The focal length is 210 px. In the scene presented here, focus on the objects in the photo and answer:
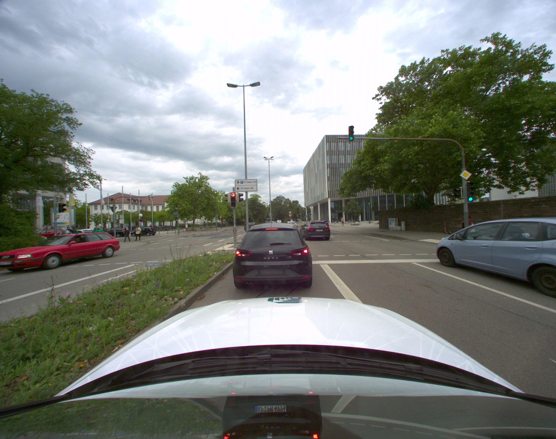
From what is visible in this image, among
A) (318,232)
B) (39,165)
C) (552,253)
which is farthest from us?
(39,165)

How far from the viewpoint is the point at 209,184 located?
4687 cm

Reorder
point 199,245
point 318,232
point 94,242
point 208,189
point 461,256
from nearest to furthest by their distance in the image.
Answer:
point 461,256, point 94,242, point 318,232, point 199,245, point 208,189

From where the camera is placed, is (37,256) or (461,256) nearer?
(461,256)

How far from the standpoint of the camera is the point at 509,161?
55.6 feet

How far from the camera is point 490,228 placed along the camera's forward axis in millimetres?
5269

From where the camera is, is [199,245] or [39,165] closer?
[199,245]

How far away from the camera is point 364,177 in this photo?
22079 millimetres

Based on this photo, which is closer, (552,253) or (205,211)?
(552,253)

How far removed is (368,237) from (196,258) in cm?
1395

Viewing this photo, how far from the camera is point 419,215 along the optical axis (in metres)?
19.7

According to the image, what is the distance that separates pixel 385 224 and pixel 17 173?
120ft

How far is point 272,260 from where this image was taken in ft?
13.4

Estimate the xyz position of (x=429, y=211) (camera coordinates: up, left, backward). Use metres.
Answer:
(0.57, -13.21, -18.58)

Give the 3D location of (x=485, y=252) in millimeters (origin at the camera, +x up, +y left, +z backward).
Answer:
(-843, -5042, -5155)

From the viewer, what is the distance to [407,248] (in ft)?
34.2

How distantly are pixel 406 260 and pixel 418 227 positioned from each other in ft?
50.8

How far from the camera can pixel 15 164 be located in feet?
63.4

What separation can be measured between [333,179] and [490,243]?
208 ft

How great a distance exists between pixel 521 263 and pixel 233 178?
15174 mm

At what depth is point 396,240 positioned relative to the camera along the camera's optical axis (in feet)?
47.2

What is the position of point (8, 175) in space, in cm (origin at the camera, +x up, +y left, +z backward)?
(377, 2435, -1851)

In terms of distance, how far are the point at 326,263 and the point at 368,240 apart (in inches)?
364
